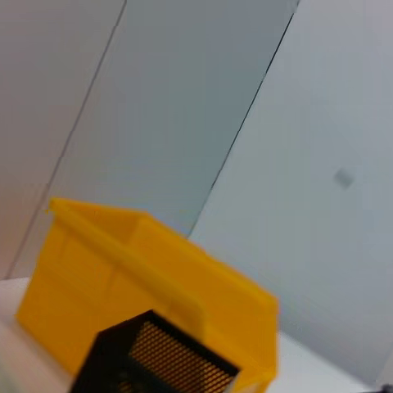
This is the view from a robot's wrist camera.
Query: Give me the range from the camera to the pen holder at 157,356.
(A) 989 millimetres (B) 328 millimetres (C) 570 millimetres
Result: (B) 328 millimetres
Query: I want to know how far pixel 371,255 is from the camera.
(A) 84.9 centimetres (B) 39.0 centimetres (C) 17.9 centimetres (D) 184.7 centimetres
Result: (A) 84.9 centimetres
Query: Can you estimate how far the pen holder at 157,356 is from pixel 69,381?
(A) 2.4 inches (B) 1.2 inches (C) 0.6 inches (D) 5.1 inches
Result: (D) 5.1 inches
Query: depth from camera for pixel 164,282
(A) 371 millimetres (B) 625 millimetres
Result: (A) 371 millimetres
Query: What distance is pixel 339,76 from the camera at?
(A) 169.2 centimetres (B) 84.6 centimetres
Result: (B) 84.6 centimetres
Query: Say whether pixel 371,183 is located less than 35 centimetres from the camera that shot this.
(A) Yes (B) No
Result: (B) No
